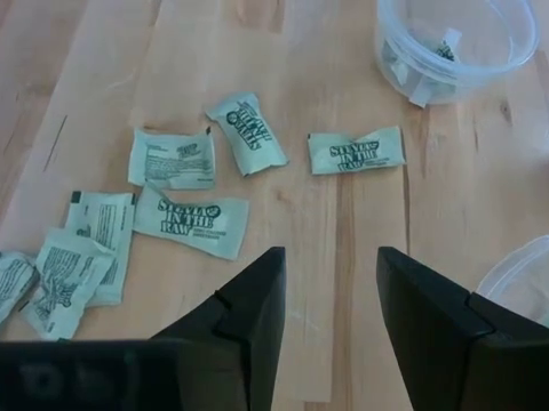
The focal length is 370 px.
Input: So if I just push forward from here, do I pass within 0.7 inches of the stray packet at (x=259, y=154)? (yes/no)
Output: no
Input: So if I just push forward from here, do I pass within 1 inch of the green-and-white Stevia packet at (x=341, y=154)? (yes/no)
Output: yes
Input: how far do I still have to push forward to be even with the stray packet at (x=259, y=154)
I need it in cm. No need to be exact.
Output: About 12 centimetres, forward only.
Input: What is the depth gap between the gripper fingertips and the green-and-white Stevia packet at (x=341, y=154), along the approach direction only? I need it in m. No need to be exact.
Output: Still 0.13 metres.
